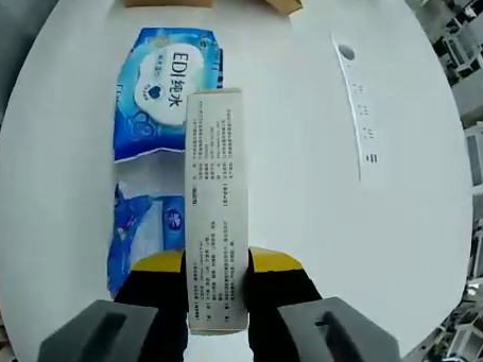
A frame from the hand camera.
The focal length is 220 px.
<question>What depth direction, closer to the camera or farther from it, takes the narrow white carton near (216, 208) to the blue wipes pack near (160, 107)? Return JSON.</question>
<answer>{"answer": "farther"}</answer>
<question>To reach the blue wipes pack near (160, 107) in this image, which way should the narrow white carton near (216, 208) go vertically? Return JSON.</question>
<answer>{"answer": "up"}</answer>
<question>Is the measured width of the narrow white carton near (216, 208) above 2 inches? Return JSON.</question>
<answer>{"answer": false}</answer>
